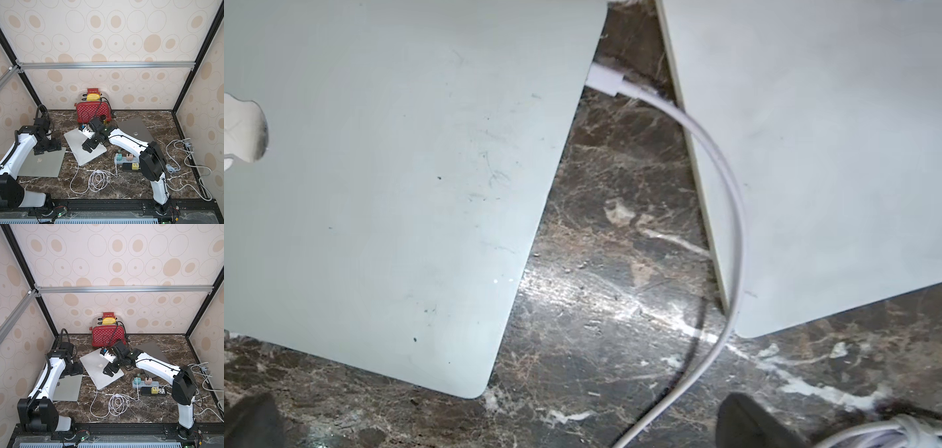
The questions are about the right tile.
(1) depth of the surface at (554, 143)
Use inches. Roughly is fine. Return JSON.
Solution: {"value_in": 8}
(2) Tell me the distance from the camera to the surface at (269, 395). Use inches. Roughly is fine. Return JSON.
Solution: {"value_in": 3}
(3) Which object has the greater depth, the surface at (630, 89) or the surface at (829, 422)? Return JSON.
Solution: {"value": "surface at (829, 422)"}
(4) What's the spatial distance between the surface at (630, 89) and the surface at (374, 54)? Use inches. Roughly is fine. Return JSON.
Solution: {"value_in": 5}
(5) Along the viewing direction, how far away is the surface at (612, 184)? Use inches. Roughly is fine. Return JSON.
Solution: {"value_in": 9}
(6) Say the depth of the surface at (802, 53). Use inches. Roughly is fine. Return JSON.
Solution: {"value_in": 9}
